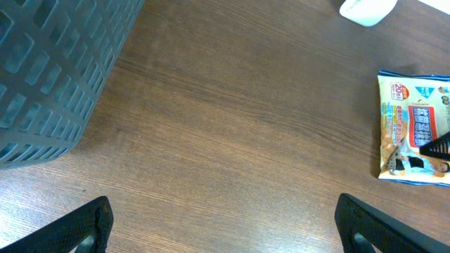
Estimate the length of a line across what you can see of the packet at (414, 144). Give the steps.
True size ≈ 21.5 cm
Edges: (414, 76), (414, 184)
Apparent size = 184 − 76 = 108 px
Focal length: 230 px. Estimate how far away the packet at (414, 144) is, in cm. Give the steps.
Distance = focal length × true size ÷ apparent size = 230 × 21.5 ÷ 108 = 45.8 cm
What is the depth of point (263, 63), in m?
0.426
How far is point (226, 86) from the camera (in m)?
0.402
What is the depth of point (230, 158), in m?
0.378
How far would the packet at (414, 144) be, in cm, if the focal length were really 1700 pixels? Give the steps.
Distance = focal length × true size ÷ apparent size = 1700 × 21.5 ÷ 108 = 338.4 cm
